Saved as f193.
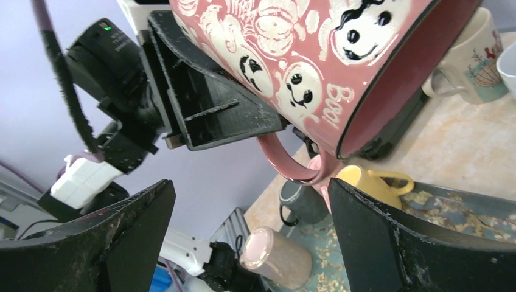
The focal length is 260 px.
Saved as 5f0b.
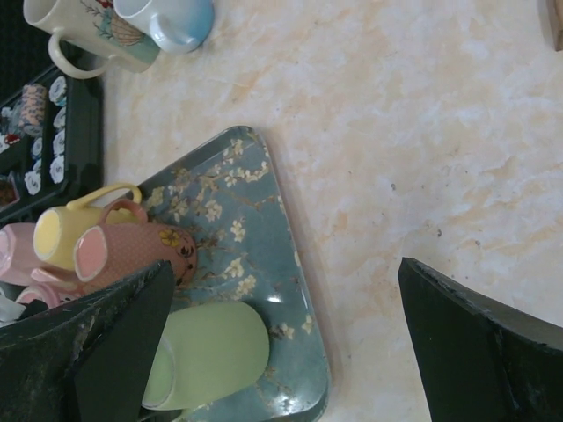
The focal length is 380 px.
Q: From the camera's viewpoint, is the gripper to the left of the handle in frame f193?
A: Yes
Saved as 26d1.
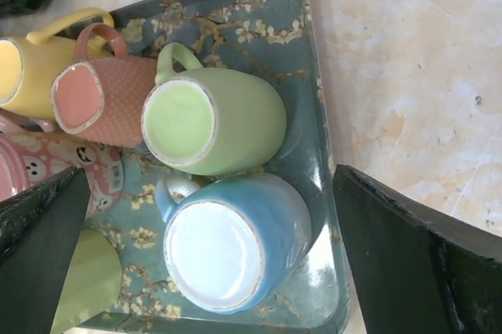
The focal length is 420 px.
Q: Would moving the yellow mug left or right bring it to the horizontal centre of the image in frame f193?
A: left
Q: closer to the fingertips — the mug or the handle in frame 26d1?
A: mug
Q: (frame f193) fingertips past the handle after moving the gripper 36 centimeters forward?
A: Yes
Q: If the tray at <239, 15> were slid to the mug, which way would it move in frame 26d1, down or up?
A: down
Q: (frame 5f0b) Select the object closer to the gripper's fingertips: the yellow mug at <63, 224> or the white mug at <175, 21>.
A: yellow mug
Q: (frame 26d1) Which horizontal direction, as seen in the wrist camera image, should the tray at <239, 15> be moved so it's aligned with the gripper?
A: left
